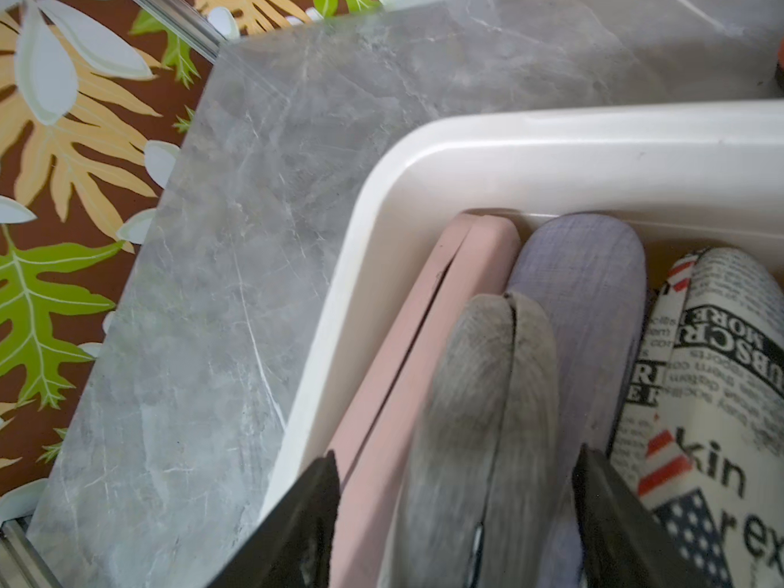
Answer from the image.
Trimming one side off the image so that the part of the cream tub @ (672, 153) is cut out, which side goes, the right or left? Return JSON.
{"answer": "right"}
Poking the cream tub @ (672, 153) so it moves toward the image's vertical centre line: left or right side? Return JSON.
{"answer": "right"}
